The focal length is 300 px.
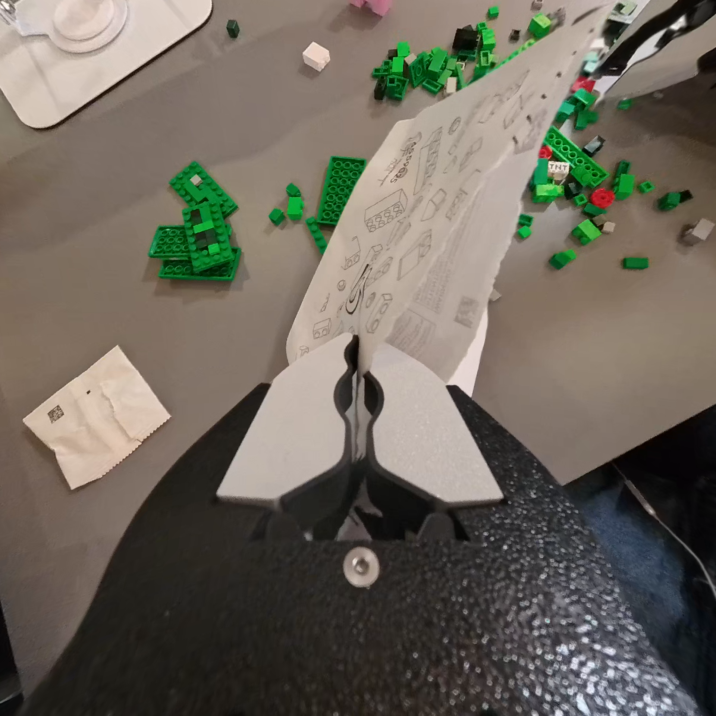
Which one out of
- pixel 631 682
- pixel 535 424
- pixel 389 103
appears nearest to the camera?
pixel 631 682

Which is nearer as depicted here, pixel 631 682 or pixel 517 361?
pixel 631 682

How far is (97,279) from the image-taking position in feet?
0.871

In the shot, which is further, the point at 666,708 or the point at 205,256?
the point at 205,256

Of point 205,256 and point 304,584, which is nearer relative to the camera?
point 304,584

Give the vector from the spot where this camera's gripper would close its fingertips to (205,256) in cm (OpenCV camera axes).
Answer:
(-12.3, -7.3, 9.8)

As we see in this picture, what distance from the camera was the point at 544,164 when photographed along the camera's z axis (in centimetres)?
24.3

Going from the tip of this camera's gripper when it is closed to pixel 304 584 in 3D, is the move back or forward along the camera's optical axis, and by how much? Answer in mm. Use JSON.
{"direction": "back", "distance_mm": 97}

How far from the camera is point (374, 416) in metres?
0.098

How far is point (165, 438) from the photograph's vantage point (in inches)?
9.33

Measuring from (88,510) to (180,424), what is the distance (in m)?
0.094

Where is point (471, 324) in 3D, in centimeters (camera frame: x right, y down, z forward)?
(4.2, -1.3, 11.3)

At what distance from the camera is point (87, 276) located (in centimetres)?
26.7

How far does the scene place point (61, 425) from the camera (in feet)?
0.780

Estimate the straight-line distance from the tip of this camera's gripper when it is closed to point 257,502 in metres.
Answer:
0.093

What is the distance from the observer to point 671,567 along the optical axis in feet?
0.951

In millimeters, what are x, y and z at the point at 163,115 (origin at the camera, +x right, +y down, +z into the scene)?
(-188, -234, 290)

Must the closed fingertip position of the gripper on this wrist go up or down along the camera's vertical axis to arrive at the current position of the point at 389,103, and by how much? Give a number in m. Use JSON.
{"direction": "up", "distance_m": 0.222}

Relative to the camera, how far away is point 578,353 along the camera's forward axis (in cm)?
22.5

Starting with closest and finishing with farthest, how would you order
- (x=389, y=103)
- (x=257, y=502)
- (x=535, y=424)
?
(x=257, y=502) → (x=535, y=424) → (x=389, y=103)

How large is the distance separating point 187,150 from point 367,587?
0.366m

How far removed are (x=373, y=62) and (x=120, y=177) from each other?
26.1cm

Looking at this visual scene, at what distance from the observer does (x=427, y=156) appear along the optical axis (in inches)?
5.34

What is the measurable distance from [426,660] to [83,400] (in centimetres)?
30.6

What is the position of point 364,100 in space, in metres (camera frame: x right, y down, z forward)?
(0.006, -0.237, 0.276)

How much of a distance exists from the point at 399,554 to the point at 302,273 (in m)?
0.233

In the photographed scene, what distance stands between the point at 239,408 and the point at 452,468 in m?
0.060
